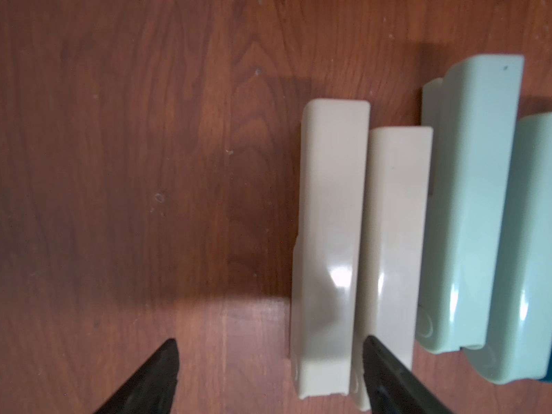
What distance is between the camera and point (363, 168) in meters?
0.102

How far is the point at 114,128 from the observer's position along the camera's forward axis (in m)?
0.119

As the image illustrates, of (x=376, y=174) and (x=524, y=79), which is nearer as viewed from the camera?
(x=376, y=174)

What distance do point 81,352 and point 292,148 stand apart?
0.161 m

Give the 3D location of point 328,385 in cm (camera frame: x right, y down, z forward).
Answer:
(2.5, 7.9, 10.9)

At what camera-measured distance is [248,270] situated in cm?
13.5

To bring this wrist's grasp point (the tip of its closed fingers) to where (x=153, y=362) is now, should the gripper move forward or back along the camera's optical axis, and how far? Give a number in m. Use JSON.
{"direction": "back", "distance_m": 0.018}

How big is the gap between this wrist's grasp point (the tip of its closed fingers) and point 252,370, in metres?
0.066

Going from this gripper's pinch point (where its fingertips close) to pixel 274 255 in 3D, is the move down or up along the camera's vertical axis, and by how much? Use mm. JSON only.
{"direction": "up", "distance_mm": 24}

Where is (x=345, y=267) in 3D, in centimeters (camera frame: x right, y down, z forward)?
(3.1, 2.6, 10.4)

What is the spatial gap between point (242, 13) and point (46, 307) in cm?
18.1

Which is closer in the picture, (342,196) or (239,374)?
(342,196)

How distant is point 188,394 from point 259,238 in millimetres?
100

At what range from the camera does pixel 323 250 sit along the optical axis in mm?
102

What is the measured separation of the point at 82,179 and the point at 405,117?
18.0 cm

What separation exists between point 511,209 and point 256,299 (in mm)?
147

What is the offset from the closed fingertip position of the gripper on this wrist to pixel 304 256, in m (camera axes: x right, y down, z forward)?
(0.013, -0.031, 0.008)

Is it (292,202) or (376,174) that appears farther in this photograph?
(292,202)

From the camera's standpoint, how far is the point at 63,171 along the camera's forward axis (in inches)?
4.69

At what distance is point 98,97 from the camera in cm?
11.7

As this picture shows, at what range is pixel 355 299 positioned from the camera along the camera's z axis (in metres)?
0.108

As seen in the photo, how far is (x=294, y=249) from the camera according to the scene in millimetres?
132

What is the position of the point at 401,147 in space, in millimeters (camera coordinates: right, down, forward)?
(56, -25, 104)

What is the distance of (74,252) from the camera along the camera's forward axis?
4.88 inches

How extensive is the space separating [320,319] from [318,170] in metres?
0.063
